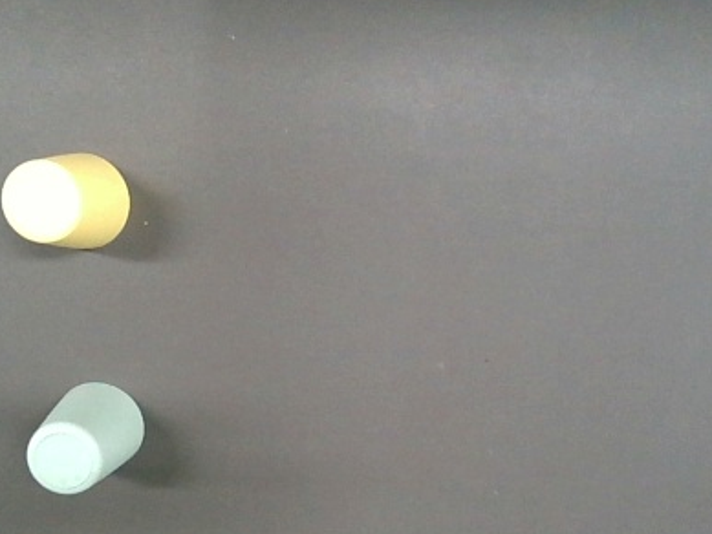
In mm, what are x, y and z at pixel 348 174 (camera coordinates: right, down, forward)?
(-7, -72, 573)

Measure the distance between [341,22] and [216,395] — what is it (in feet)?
1.03

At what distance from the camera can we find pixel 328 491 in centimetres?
59.7

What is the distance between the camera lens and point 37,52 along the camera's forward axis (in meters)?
0.55

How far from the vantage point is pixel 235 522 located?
59.7 cm

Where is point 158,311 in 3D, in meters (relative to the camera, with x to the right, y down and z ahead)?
(-0.164, 0.037, 0.577)

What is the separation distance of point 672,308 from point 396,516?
0.948 ft

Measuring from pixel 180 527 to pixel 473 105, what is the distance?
431 mm

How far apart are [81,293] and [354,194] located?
23.8 cm

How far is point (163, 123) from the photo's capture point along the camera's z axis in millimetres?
563

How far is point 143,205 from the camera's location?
1.865ft

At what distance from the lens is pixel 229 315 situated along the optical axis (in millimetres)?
580

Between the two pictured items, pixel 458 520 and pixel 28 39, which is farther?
pixel 458 520

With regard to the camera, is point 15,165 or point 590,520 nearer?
point 15,165

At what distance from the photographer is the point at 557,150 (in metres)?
0.58

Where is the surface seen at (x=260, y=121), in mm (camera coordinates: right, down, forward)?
(-75, -113, 566)

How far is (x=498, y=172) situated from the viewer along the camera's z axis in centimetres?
57.7

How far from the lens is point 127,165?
22.25 inches

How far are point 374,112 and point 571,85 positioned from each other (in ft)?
0.51

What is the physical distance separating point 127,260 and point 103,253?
2.0cm

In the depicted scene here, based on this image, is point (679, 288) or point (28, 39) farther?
point (679, 288)
